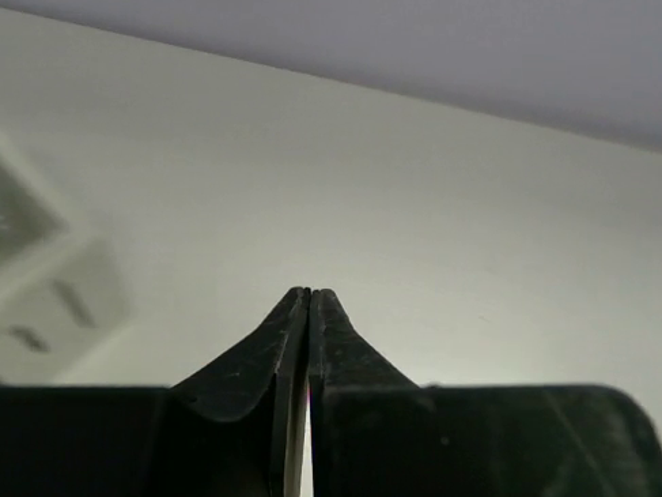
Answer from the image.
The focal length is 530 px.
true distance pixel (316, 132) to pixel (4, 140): 28.4 centimeters.
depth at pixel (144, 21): 54.8 centimeters.
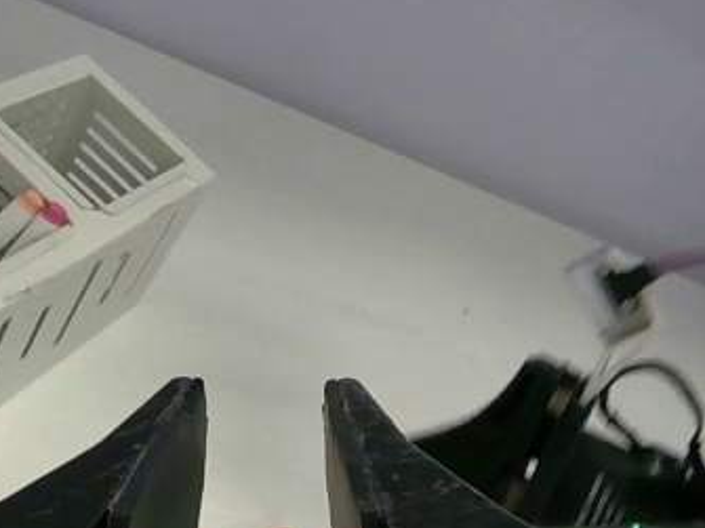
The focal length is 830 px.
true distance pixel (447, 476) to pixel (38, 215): 33.1 centimeters.
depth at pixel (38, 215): 38.3 centimeters.
